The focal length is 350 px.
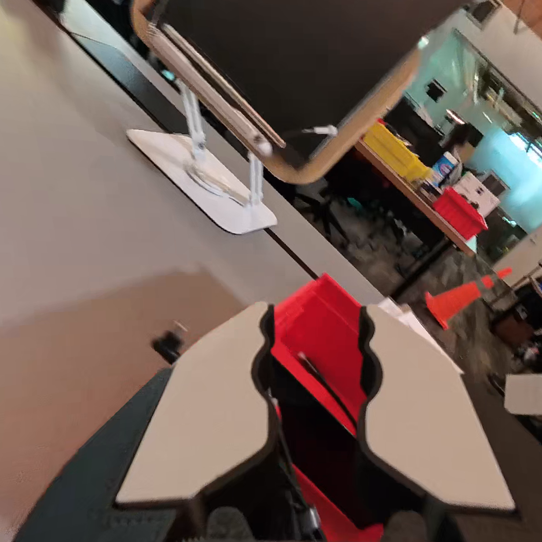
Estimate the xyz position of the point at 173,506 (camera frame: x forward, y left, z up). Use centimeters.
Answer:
(5.9, 1.7, -4.2)

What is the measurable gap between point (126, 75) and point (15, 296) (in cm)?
60.0

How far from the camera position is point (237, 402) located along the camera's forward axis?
0.268 ft

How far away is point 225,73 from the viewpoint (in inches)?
19.61

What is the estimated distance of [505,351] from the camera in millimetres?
3541

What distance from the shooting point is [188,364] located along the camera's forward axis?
0.097m

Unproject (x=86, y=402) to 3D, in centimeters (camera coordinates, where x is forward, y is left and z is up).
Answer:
(26.5, 13.2, -10.0)

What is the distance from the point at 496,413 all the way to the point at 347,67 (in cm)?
47.8

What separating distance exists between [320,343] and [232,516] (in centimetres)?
36.5

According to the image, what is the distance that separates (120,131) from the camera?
596 mm

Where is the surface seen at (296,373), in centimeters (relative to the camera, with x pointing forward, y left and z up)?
(28.2, -2.2, -8.7)

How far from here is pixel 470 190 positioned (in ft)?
6.573

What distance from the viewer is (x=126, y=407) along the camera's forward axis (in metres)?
0.083

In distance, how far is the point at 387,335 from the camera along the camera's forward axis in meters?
0.104

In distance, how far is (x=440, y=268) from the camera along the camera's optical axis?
4415mm

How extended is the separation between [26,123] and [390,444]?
21.59 inches
